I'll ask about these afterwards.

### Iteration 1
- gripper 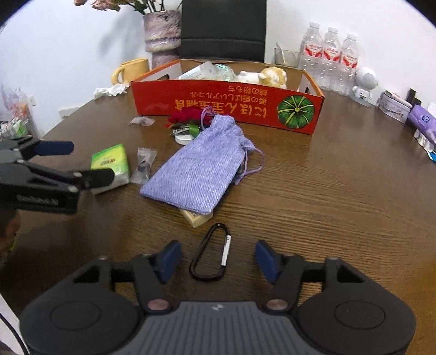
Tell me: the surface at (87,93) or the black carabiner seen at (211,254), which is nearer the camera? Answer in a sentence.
Of the black carabiner seen at (211,254) and the surface at (87,93), the one nearer the lens is the black carabiner seen at (211,254).
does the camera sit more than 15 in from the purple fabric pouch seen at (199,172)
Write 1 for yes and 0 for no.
0
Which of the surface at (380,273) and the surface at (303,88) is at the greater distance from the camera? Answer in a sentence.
As for the surface at (380,273) and the surface at (303,88), the farther away is the surface at (303,88).
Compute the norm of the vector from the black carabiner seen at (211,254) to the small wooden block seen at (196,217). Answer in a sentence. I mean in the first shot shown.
Going straight from the black carabiner seen at (211,254) to the small wooden block seen at (196,217) covers 1.4 in.

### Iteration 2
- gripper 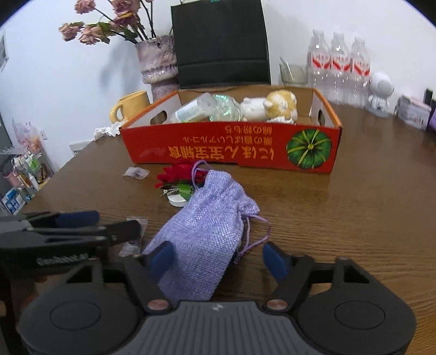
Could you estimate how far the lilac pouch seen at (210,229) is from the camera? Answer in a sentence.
Seen from the camera, the lilac pouch seen at (210,229) lies at a depth of 6.5 in.
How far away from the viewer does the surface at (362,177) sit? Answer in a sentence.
The distance from the camera to the surface at (362,177) is 9.4 in.

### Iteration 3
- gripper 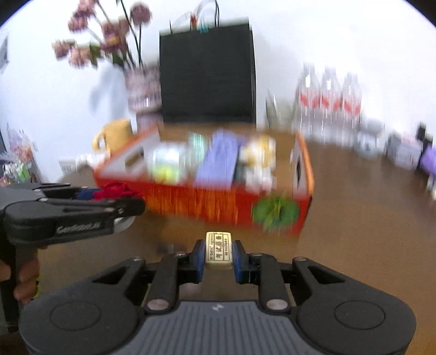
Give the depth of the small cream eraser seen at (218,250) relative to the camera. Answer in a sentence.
Measured from the camera, the small cream eraser seen at (218,250) is 4.8 in away.
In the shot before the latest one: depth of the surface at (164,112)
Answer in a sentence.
From the lens, the surface at (164,112) is about 16.1 in away.
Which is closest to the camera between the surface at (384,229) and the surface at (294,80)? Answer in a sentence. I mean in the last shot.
Comparing how far the surface at (384,229) and the surface at (294,80) are from the camera, the nearer is the surface at (384,229).
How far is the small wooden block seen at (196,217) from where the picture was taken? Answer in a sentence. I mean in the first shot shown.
The depth of the small wooden block seen at (196,217) is 7.0 in.
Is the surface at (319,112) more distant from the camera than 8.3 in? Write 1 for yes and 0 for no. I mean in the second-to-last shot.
1
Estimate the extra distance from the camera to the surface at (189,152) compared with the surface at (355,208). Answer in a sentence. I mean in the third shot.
Behind the surface at (355,208), at a greater camera distance, sits the surface at (189,152), by 3.2 in.
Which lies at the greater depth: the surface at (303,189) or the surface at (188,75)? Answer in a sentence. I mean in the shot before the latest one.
Depth comparison of the surface at (303,189) and the surface at (188,75): the farther is the surface at (188,75).
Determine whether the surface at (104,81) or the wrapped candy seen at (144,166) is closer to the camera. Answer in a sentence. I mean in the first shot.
Between the surface at (104,81) and the wrapped candy seen at (144,166), the one closer to the camera is the wrapped candy seen at (144,166).
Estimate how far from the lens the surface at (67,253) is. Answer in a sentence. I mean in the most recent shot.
Measured from the camera, the surface at (67,253) is 9.4 in away.
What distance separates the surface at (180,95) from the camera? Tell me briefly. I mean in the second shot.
The depth of the surface at (180,95) is 17.9 in.
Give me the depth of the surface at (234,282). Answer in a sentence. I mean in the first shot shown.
The surface at (234,282) has a depth from the camera of 5.9 in.
